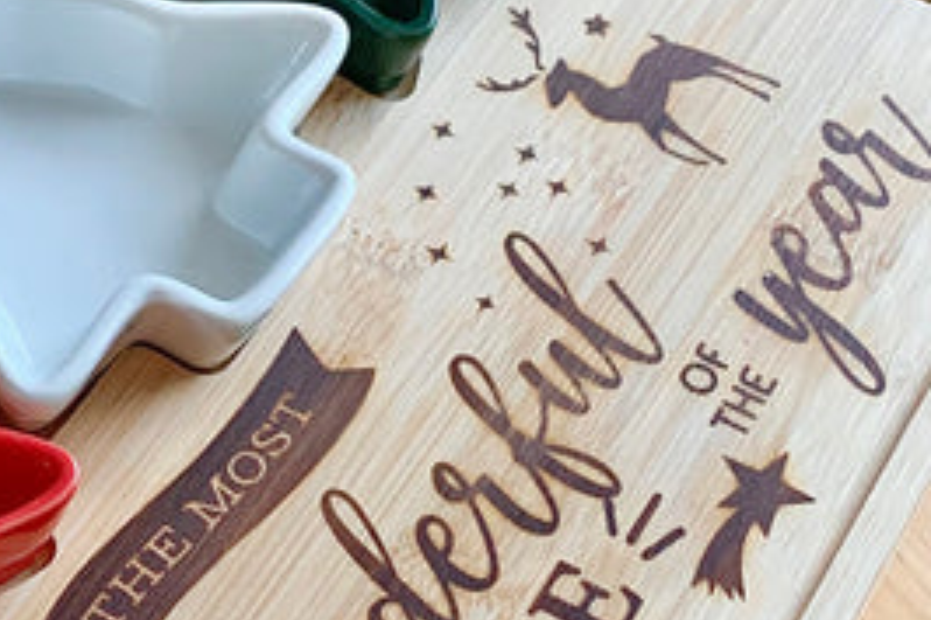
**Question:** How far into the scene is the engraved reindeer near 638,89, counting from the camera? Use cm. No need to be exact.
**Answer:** The distance between the lens and the engraved reindeer near 638,89 is 56 centimeters.

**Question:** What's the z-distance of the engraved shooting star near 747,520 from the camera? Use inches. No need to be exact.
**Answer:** The engraved shooting star near 747,520 is at a depth of 20 inches.

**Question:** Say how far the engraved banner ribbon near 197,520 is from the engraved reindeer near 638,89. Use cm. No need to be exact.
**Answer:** The distance from the engraved banner ribbon near 197,520 to the engraved reindeer near 638,89 is 12 centimeters.

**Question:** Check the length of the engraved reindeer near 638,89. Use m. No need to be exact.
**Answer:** Taking its longest dimension, the engraved reindeer near 638,89 measures about 0.05 meters.

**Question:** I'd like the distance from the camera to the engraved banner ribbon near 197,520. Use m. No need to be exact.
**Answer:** In this image, the depth of the engraved banner ribbon near 197,520 is roughly 0.51 meters.

